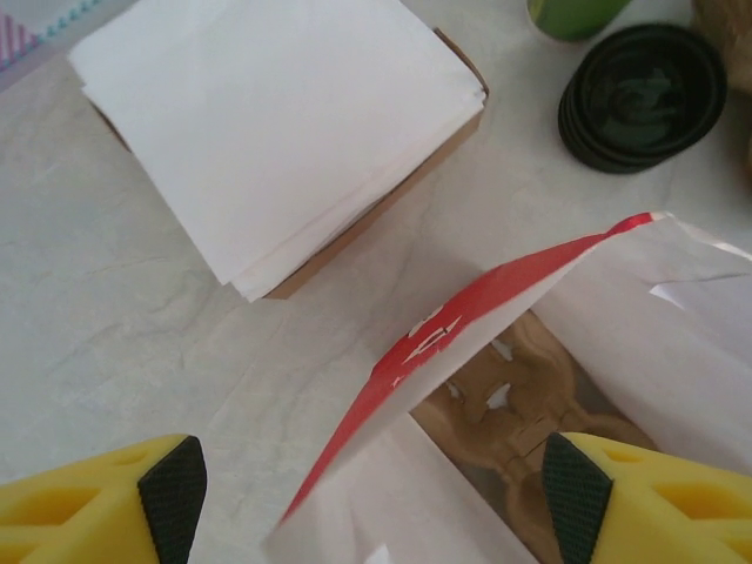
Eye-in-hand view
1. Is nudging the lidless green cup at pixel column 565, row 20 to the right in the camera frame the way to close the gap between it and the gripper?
no
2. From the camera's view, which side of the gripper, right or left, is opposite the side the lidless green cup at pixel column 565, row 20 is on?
left
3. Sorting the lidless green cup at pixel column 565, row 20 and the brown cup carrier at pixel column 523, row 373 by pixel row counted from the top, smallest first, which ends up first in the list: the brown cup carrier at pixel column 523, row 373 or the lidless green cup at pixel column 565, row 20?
the lidless green cup
